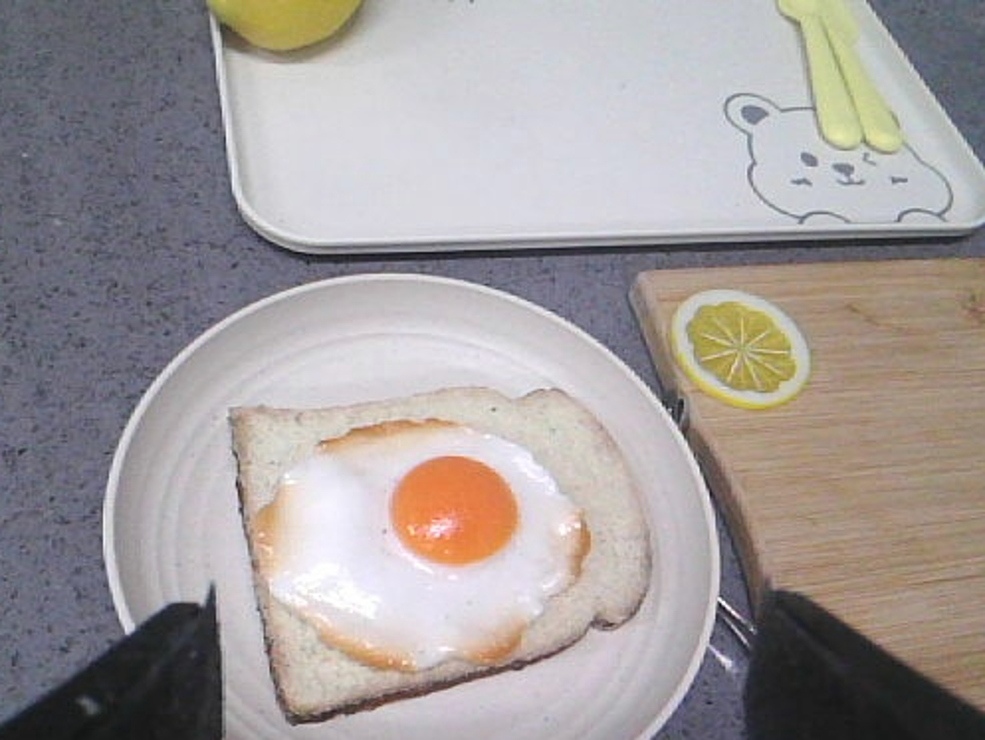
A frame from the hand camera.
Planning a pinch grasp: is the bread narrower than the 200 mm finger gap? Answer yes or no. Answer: yes
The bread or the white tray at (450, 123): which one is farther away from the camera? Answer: white tray
